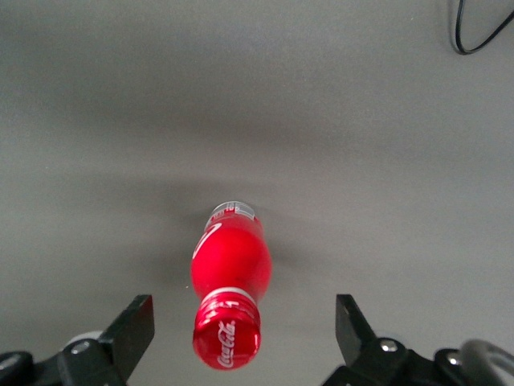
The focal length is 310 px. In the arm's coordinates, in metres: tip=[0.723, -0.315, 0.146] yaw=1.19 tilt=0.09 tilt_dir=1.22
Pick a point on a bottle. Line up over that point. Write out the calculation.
Bottle: at (230, 261)
Spot straight below the gripper: (241, 299)
Gap right in the picture ≈ -0.006 m
Gap up in the picture ≈ 0.014 m
Picture right, in the arm's axes = (cos(yaw), sin(yaw)) = (cos(1.19), sin(1.19)) = (0.372, 0.928)
Picture up, in the arm's axes = (-sin(yaw), cos(yaw)) = (-0.928, 0.372)
Move = gap right × picture right + gap up × picture up = -0.006 × (0.372, 0.928) + 0.014 × (-0.928, 0.372) = (-0.015, 0.000) m
New position = tip + move = (0.723, -0.315) + (-0.015, 0.000) = (0.708, -0.315) m
Distance to move = √((-0.015)² + 0.000²) = 0.015 m
Lined up to begin with (within 0.02 m)? 0.015 < 0.02, so yes
